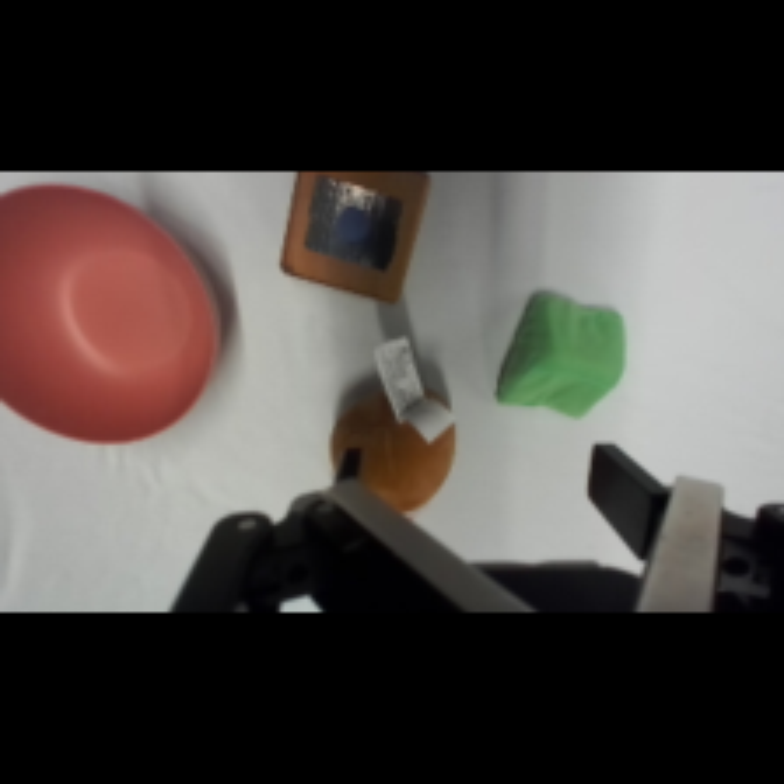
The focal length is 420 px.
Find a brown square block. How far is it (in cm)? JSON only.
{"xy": [355, 232], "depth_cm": 28.9}
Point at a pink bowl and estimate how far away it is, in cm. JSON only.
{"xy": [110, 334], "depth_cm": 33.8}
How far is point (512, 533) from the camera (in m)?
0.414
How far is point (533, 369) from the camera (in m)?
0.313
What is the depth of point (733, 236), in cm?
33.1
